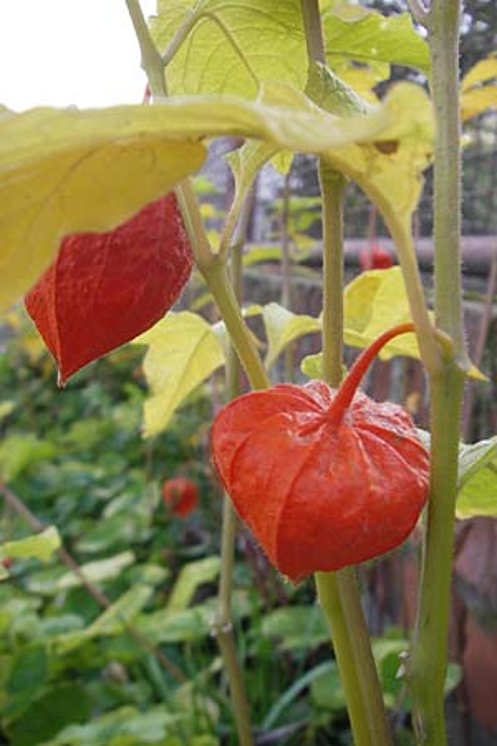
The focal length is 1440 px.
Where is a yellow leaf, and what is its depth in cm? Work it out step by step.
Position in the image: (176, 363)
Opposite edges: (148, 436), (196, 315)
Span in the image = sqrt((196 - 148)^2 + (436 - 315)^2) = 130 px
True span: about 4.6 cm
Depth = focal length * true span / span in the image = 1440 * 4.6 / 130 = 51.0 cm
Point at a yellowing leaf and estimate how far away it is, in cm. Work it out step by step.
Position in the image: (381, 314)
Opposite edges: (350, 282), (484, 380)
Span in the image = sqrt((484 - 350)^2 + (380 - 282)^2) = 166 px
True span: about 5.1 cm
Depth = focal length * true span / span in the image = 1440 * 5.1 / 166 = 44.2 cm
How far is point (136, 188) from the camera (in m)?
0.26
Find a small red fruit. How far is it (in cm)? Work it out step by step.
Position in the image: (322, 469)
Opposite edges: (212, 440), (424, 499)
Span in the image = sqrt((424 - 212)^2 + (499 - 440)^2) = 220 px
True span: about 4.7 cm
Depth = focal length * true span / span in the image = 1440 * 4.7 / 220 = 30.8 cm
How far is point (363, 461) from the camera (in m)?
0.30
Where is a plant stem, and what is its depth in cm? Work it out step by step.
Position in the image: (332, 272)
Opposite edges: (328, 166), (333, 385)
Span in the image = sqrt((333 - 328)^2 + (385 - 166)^2) = 219 px
True span: about 5.0 cm
Depth = focal length * true span / span in the image = 1440 * 5.0 / 219 = 32.9 cm
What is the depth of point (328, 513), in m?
0.30
